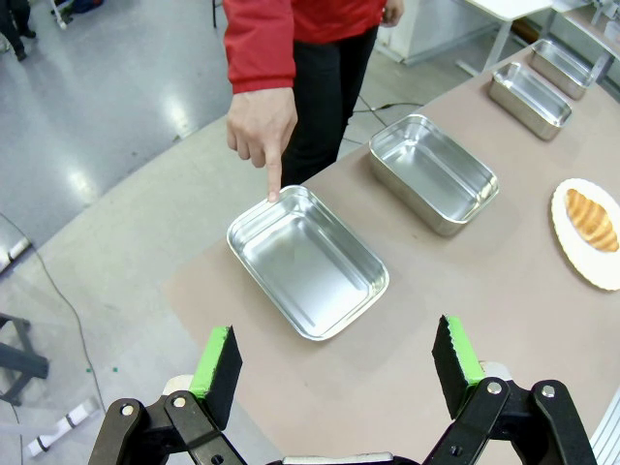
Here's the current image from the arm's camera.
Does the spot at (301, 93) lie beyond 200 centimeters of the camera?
no

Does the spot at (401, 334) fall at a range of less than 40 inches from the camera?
yes

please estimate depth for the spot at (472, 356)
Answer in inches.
4.2 inches

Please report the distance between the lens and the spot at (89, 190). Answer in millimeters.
1603 millimeters

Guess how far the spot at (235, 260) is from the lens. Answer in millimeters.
464 millimeters

